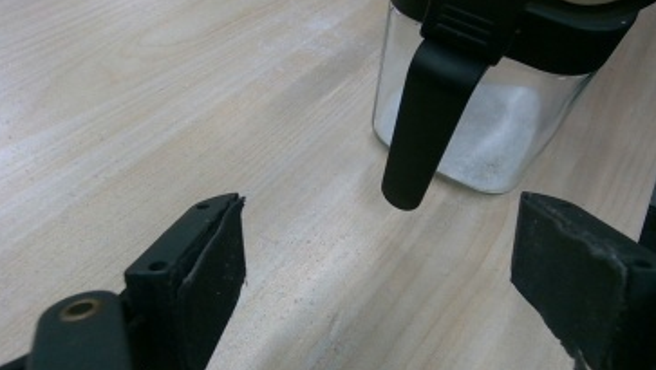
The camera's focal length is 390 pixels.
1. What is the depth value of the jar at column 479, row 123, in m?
0.139 m or so.
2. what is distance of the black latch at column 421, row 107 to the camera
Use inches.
Somewhere near 4.4 in.
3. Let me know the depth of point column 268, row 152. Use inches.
Maybe 7.1 in.
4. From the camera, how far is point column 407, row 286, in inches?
5.7 in, roughly.
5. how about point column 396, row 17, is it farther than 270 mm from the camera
Nope.
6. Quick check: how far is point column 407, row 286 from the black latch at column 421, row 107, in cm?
About 6.9 cm, straight-line.
